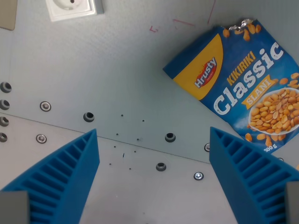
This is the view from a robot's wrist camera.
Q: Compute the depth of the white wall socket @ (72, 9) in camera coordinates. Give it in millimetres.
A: 360 mm, roughly.
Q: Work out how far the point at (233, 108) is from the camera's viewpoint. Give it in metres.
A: Looks like 0.427 m.
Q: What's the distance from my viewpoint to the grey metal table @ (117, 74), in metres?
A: The depth is 0.438 m.
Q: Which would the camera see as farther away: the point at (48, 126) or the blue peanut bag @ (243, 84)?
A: The point at (48, 126) is the more distant one.
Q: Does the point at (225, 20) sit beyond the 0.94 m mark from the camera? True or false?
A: False
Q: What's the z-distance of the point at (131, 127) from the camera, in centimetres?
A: Looks like 47.3 cm.
